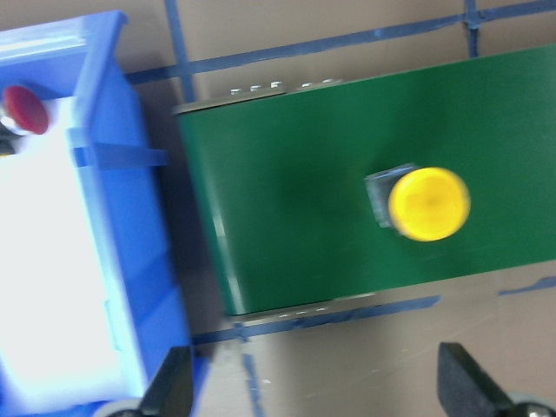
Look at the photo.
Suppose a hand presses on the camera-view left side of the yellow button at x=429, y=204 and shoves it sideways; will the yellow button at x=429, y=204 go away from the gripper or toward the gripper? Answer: away from the gripper
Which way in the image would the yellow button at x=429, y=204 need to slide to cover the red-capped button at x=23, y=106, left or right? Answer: left
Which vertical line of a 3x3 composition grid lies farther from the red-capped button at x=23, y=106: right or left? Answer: right
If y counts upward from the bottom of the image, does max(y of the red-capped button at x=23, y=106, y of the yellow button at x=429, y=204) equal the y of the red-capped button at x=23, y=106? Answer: yes
